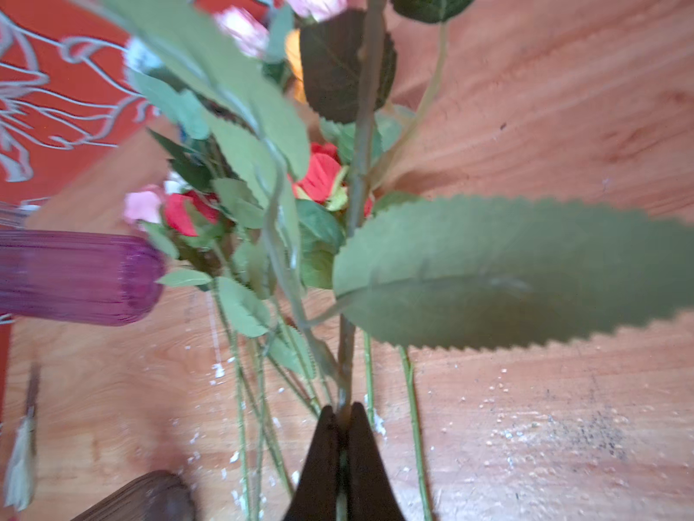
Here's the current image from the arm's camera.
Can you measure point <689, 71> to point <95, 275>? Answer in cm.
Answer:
50.9 centimetres
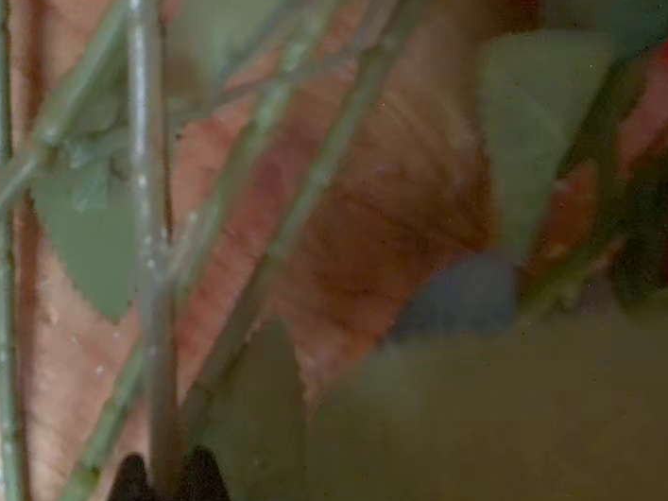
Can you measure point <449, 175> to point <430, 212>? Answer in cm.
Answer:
0.9 centimetres
